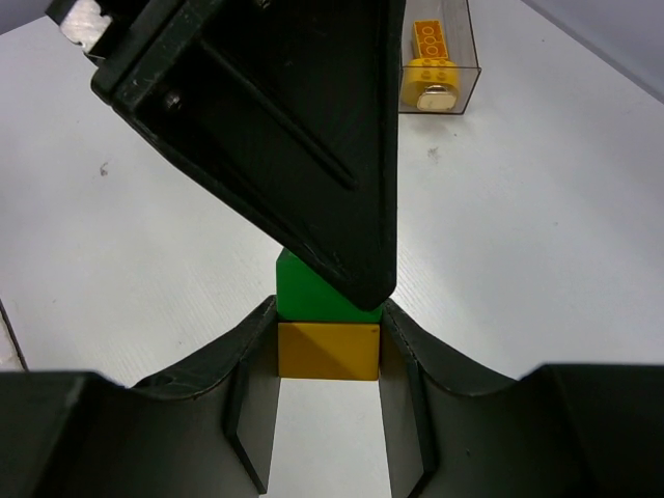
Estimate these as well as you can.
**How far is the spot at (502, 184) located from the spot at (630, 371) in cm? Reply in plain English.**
roughly 42.4 cm

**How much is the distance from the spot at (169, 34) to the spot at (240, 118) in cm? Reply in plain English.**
It's about 2.1 cm.

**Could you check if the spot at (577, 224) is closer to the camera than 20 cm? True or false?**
false

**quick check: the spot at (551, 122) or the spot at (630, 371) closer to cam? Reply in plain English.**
The spot at (630, 371) sits closer.

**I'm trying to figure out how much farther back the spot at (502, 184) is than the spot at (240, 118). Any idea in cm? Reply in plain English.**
Roughly 32.9 cm farther from the camera.

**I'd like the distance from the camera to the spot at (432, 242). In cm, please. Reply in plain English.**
About 39.6 cm.

